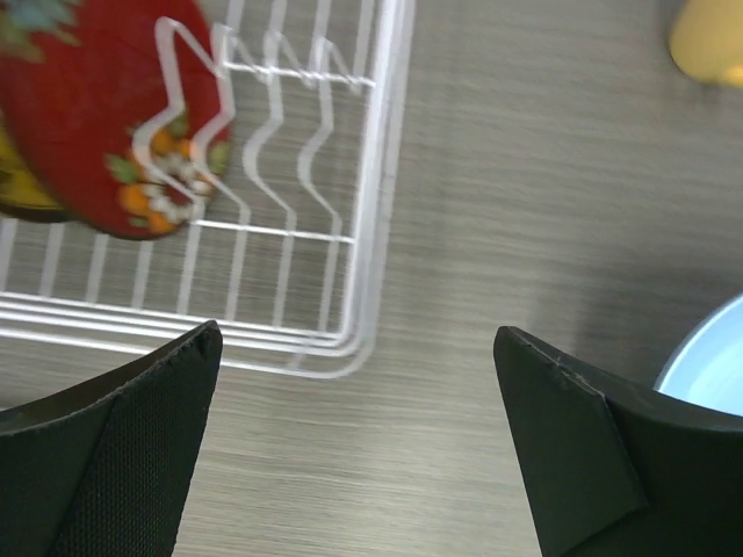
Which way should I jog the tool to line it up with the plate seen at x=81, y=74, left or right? Left.
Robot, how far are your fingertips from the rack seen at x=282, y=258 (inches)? About 6.9in.
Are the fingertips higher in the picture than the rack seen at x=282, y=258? No.
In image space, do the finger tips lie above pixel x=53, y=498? Yes.
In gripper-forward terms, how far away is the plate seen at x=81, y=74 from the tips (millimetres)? About 127mm.
